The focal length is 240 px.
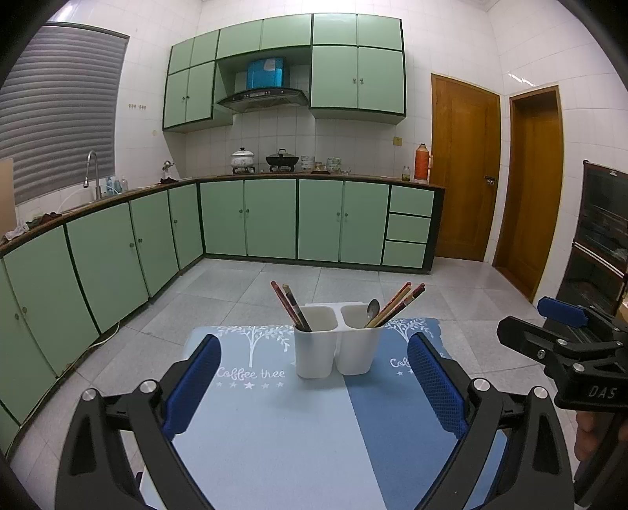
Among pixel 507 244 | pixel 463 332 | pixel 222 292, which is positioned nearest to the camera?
pixel 463 332

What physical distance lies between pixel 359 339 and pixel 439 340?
26.4cm

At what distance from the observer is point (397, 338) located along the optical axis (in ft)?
1.684

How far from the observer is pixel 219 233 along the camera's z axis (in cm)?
209.7

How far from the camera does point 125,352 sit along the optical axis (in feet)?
3.187

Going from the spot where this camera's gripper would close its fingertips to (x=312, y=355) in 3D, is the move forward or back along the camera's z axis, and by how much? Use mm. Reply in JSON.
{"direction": "forward", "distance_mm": 247}

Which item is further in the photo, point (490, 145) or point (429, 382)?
point (490, 145)

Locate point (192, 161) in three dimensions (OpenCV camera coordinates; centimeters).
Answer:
(-140.7, -122.5, 234.4)

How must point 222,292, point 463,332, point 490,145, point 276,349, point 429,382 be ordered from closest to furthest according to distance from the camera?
point 429,382, point 276,349, point 463,332, point 222,292, point 490,145

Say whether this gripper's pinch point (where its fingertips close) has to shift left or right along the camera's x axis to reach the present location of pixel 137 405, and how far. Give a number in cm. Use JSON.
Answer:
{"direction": "left", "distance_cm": 6.0}

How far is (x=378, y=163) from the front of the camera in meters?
2.146

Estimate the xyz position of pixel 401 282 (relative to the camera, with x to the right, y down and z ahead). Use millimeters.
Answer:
(705, 124, 1864)

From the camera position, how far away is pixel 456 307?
4.982 ft

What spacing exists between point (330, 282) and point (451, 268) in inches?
51.23

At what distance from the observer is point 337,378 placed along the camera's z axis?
409 millimetres

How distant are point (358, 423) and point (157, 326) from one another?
138.0 centimetres

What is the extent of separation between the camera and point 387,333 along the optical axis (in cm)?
52.9

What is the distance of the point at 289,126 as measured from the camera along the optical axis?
2.099 metres

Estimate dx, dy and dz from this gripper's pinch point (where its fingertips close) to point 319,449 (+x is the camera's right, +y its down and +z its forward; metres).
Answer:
(0.008, 0.230, 0.146)

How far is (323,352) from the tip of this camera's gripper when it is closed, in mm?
269

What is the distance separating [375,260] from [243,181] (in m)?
1.298

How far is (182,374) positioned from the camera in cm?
8.0

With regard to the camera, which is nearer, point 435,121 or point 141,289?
point 141,289

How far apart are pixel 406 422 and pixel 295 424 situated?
0.593 feet

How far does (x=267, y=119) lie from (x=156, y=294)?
6.358 ft

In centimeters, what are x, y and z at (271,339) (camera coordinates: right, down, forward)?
(-9.3, 15.6, 50.0)

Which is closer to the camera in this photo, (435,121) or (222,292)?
(222,292)
